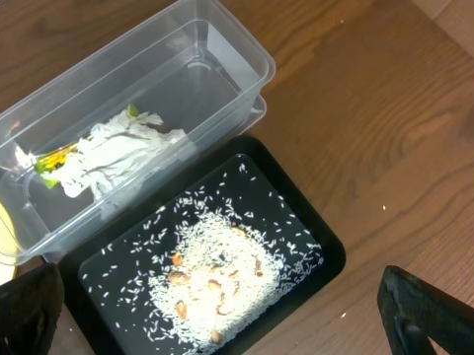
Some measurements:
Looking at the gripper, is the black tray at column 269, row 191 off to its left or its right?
right
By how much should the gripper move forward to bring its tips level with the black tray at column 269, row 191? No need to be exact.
about 0.28m
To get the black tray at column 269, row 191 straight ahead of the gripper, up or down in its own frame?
down
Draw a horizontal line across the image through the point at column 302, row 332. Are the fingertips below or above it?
above
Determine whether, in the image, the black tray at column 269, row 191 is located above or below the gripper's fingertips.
above
